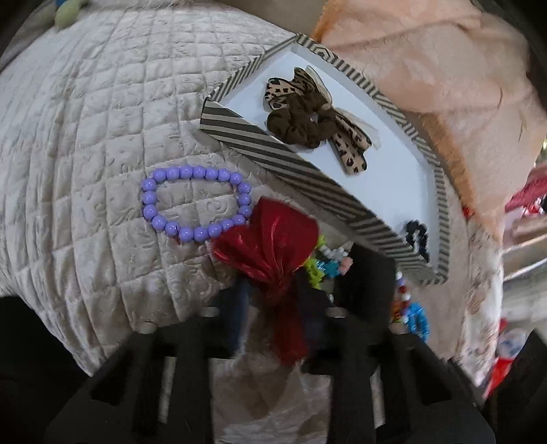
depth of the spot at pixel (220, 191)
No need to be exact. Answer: 143 millimetres
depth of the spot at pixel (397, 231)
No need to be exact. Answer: 218 millimetres
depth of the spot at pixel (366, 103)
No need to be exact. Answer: 264 millimetres
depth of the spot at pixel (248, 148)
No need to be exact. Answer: 146 millimetres
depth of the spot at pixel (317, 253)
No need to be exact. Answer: 159 millimetres
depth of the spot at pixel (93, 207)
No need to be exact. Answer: 101 millimetres
